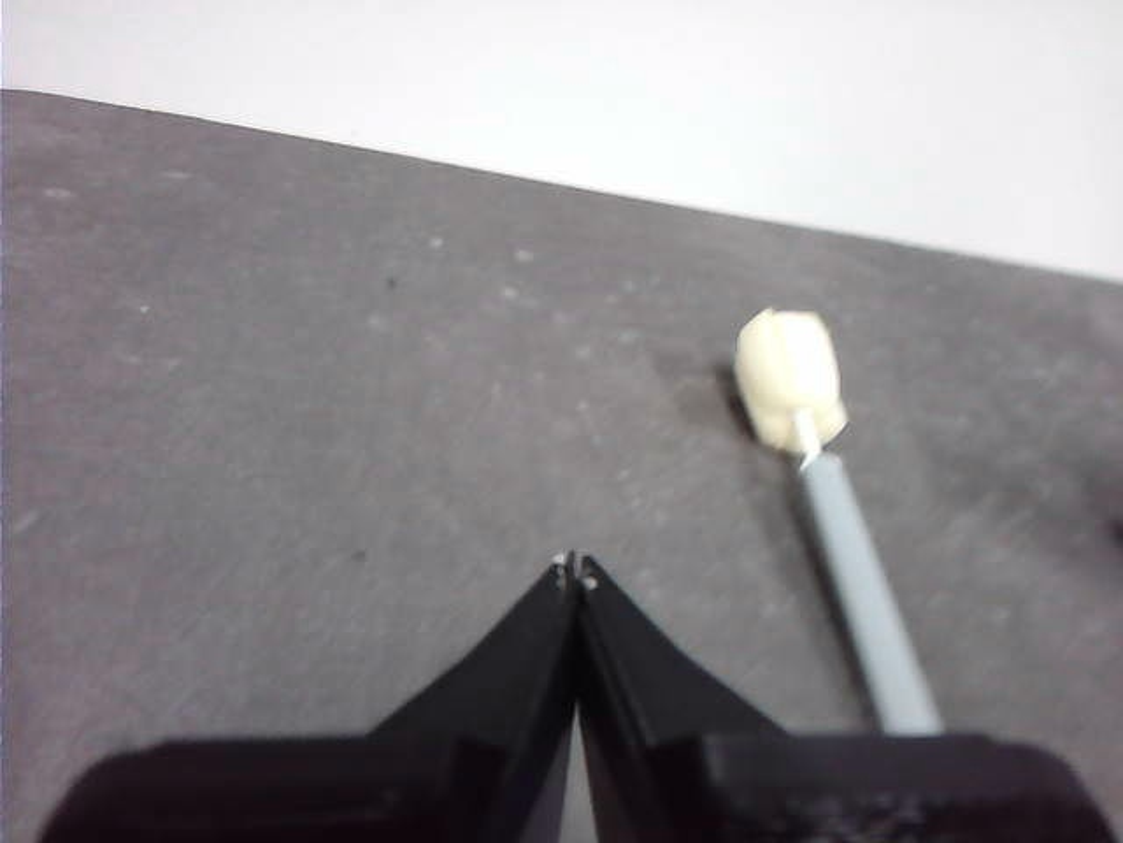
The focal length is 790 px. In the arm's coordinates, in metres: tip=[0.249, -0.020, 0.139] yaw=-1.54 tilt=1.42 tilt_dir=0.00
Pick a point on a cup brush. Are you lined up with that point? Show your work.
Cup brush: at (825, 485)
Where the gripper would land if lowered straight down: below the picture
Gap right in the picture ~ 0.141 m
Gap up in the picture ~ 0.210 m
Picture right, in the arm's axes = (cos(yaw), sin(yaw)) = (cos(-1.54), sin(-1.54)) = (0.031, -1.000)
Picture up, in the arm's axes = (-sin(yaw), cos(yaw)) = (1.000, 0.031)
Move = gap right * picture right + gap up * picture up = 0.141 * (0.031, -1.000) + 0.210 * (1.000, 0.031) = (0.214, -0.134) m
New position = tip + move = (0.249, -0.020) + (0.214, -0.134) = (0.463, -0.154) m
Length of the move = sqrt(0.214**2 + (-0.134)**2) = 0.252 m
Lined up (within 0.02 m)? 0.252 >= 0.02, so no
